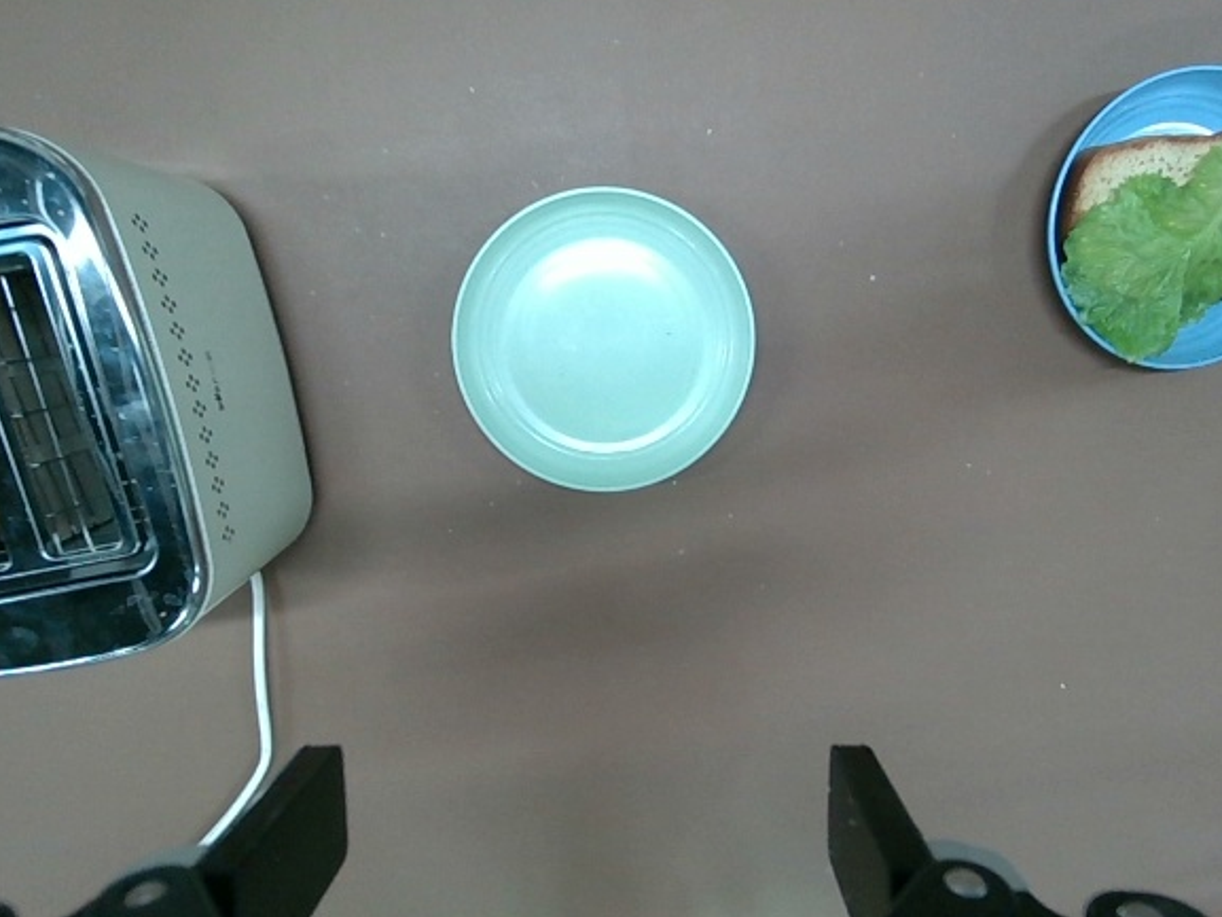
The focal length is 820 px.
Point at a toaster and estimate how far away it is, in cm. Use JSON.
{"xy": [123, 384], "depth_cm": 36.9}
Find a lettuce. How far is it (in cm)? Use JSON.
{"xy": [1151, 257], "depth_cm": 53.1}
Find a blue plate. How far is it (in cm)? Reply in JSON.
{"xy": [1201, 98], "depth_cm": 54.8}
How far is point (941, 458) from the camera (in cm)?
59.1
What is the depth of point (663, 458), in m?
0.56
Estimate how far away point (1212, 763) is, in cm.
65.2
